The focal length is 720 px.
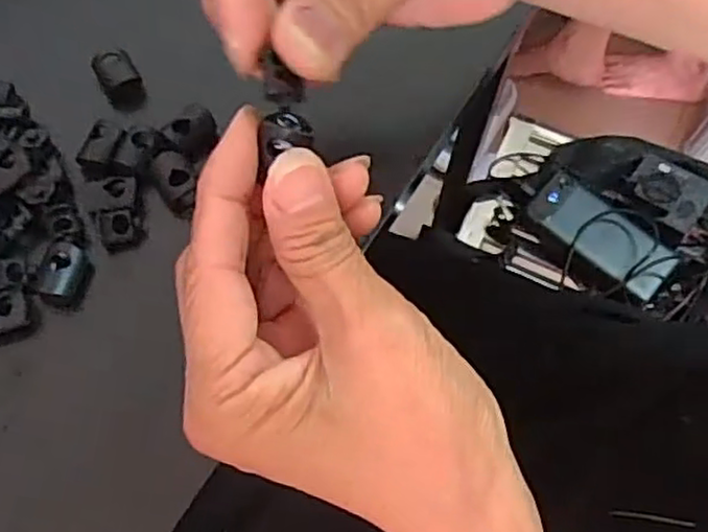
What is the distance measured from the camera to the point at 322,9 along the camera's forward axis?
190mm

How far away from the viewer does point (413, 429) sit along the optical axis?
0.586ft

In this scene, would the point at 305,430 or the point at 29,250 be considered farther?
the point at 29,250

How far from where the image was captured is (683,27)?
0.988 ft

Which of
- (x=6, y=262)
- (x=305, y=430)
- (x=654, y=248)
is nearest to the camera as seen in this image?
(x=305, y=430)

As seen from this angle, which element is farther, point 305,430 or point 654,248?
point 654,248

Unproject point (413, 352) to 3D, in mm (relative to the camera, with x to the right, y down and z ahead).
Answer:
(15, 22, 180)

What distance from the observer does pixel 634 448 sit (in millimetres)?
343

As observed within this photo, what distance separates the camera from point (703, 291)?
0.67m

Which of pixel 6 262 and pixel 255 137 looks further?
pixel 6 262

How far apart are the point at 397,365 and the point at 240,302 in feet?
0.15

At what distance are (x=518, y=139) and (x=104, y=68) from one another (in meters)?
0.61

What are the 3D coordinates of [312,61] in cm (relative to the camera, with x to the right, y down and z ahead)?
(-1.1, -5.2, 18.4)

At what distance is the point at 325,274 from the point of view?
0.19m

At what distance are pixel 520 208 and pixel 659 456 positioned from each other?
1.453 feet

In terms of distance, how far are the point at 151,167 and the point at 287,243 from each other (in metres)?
0.10

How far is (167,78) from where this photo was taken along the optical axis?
1.239 feet

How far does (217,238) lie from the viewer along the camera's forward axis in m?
0.19

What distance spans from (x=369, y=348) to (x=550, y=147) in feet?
2.25

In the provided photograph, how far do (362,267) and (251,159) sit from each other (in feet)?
0.14

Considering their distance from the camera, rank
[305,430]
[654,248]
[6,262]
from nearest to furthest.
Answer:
[305,430] < [6,262] < [654,248]

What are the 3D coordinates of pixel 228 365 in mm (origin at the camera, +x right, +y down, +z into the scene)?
(-33, 26, 185)

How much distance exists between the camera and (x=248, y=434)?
0.18 m
